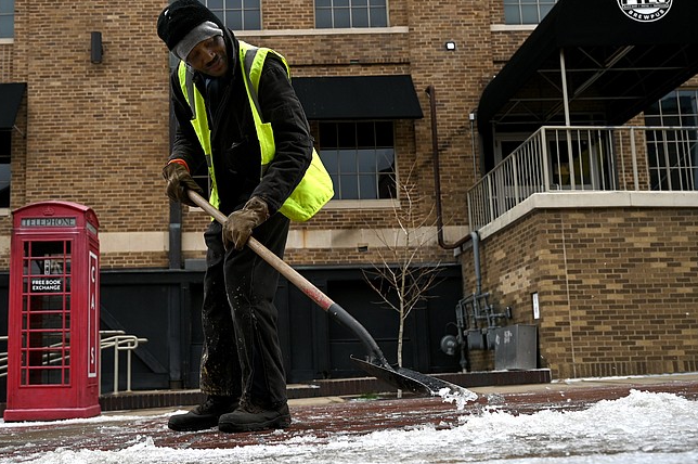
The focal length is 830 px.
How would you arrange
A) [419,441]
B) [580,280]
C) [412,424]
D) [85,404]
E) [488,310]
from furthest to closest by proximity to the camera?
[488,310] > [580,280] > [85,404] > [412,424] > [419,441]

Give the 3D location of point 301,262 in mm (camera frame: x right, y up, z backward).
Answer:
(-886, -580, -15523)

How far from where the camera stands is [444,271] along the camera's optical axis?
15683mm

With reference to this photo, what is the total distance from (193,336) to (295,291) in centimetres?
206

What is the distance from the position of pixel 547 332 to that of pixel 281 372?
8.38m

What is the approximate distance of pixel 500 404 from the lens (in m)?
4.39

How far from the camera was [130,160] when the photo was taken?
15.7 m

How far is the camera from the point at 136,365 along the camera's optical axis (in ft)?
49.3

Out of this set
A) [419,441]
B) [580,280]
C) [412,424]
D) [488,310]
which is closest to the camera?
[419,441]

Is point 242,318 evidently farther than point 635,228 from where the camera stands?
No

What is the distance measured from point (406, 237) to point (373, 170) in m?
1.69

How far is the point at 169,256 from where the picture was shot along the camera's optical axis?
50.6 feet

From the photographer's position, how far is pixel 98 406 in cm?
906

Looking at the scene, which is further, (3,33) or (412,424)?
(3,33)

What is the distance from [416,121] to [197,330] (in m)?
5.76

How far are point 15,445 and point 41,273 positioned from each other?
5372 mm

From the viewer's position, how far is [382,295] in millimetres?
15270

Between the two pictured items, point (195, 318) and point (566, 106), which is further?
point (195, 318)

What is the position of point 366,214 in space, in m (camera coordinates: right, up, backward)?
(0.34, 0.34, -15.74)

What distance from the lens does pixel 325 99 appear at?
15359 mm

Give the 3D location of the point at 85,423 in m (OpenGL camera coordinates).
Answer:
(-1.92, -1.39, -6.02)

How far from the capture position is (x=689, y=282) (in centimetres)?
1197

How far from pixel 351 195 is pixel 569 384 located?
7164mm
